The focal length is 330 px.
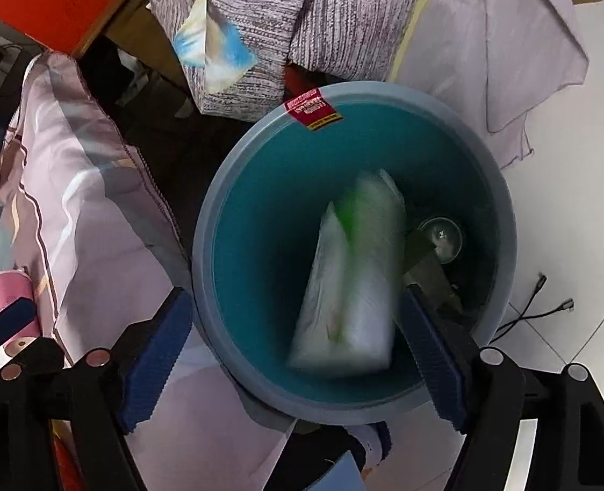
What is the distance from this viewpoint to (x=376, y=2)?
0.200 metres

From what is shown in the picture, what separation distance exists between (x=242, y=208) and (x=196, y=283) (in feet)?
0.258

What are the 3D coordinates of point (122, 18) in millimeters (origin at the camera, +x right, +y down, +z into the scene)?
(-304, -370, 395)

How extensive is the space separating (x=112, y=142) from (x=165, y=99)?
36.3 centimetres

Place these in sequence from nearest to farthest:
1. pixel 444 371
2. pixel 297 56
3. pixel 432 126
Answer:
pixel 444 371 < pixel 432 126 < pixel 297 56

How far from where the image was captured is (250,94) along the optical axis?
26.0 cm

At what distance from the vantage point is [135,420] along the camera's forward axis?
0.069m

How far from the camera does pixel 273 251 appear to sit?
1.097ft

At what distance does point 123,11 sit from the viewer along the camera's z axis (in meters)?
0.386

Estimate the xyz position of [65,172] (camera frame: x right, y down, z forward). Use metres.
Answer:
(-0.231, -0.064, 0.257)

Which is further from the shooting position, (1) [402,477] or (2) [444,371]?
(1) [402,477]

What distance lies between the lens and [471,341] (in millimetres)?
85

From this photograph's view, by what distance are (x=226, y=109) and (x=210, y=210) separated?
9.5 cm

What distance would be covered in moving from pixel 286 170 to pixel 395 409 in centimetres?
21.4

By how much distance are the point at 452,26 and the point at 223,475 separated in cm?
38.7

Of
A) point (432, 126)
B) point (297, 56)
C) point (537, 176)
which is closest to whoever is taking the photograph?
point (432, 126)

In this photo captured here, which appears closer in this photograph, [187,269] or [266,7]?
[266,7]

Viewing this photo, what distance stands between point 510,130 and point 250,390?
524 millimetres

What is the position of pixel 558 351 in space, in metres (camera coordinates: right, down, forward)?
(0.452, 0.205, 0.435)

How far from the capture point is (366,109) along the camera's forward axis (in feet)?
0.753

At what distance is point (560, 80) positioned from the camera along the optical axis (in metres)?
0.352

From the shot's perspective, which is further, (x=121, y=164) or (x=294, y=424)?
(x=121, y=164)

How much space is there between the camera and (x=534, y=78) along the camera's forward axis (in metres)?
0.335
